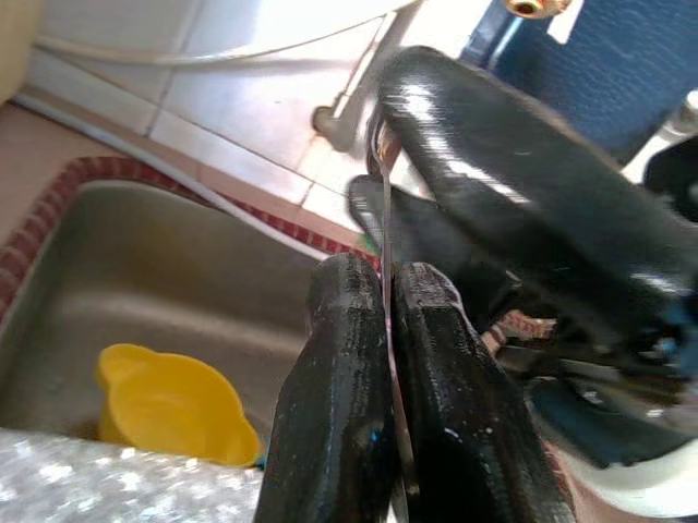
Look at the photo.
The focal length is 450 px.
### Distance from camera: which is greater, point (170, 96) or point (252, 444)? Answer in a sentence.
Point (170, 96) is deeper.

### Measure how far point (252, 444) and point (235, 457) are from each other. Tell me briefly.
roughly 16 millimeters

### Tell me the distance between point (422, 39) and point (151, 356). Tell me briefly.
Looks like 433 millimeters.

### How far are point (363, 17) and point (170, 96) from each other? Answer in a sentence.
I'd say 206 millimeters.

